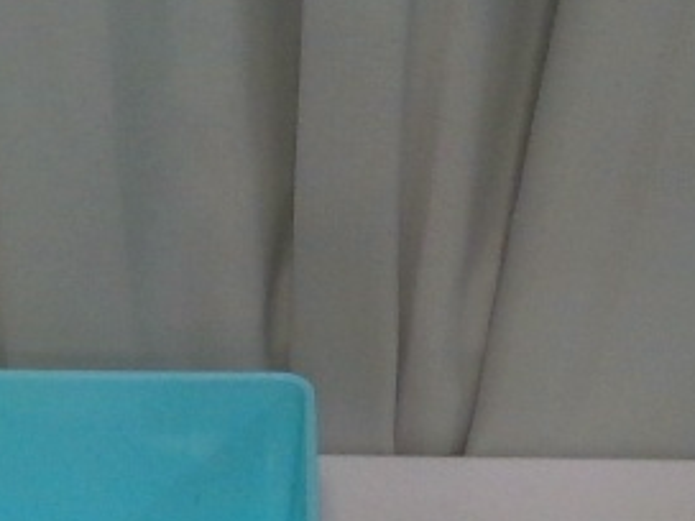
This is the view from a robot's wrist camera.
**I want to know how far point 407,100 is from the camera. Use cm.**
43.5 cm

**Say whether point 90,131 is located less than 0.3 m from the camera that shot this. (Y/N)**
N

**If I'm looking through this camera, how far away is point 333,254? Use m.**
0.462 m

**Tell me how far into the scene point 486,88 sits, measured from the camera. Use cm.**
44.4 cm

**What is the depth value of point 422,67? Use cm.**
43.0 cm

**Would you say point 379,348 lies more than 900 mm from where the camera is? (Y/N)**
N

